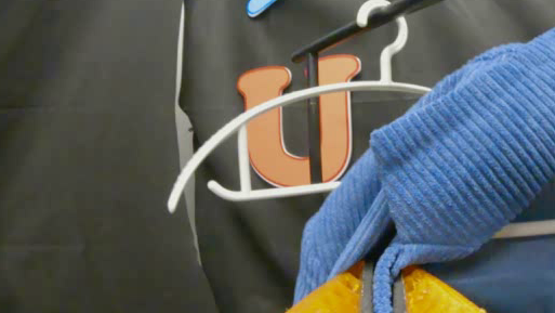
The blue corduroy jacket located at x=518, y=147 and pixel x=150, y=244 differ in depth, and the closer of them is the blue corduroy jacket located at x=518, y=147.
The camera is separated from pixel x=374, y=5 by 0.264 metres.
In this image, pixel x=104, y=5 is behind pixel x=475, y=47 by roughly 0.205 metres.
